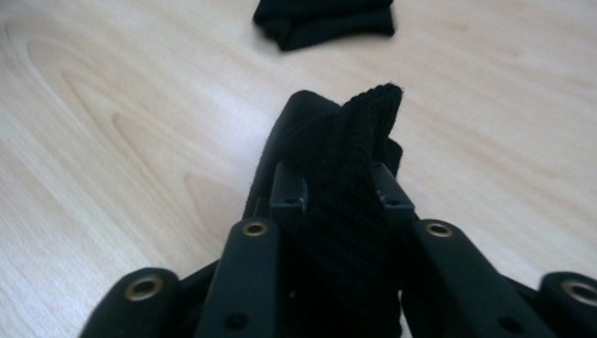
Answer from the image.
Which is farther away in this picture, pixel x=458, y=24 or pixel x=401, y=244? pixel x=458, y=24
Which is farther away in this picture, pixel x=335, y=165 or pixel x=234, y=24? pixel x=234, y=24
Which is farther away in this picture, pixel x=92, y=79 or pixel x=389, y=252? pixel x=92, y=79
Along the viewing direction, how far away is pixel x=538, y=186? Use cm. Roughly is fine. 16 cm
